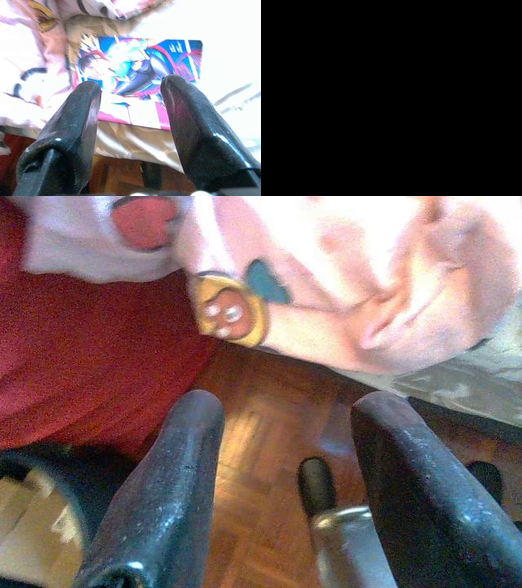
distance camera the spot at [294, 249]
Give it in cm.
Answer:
26.9 centimeters.
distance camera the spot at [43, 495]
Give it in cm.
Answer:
54.5 centimeters.
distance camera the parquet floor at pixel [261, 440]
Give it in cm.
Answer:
68.4 centimeters.
